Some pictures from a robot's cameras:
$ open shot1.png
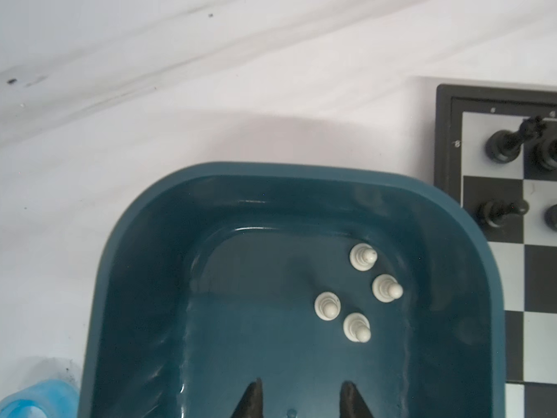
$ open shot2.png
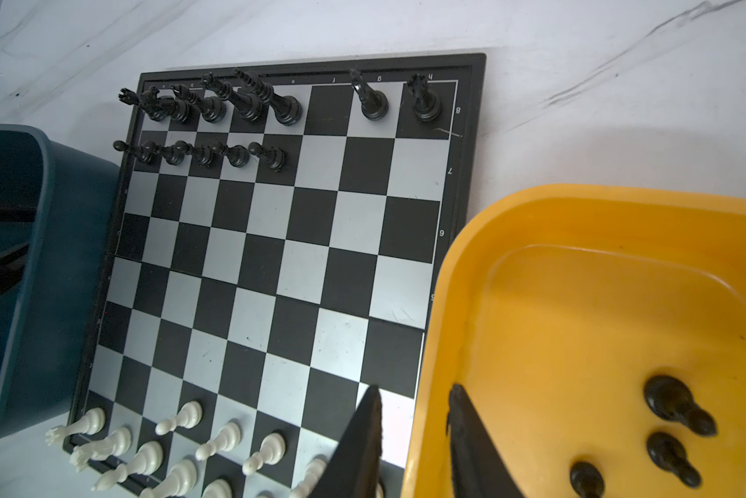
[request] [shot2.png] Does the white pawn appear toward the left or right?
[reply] Left.
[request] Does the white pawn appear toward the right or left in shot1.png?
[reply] Right.
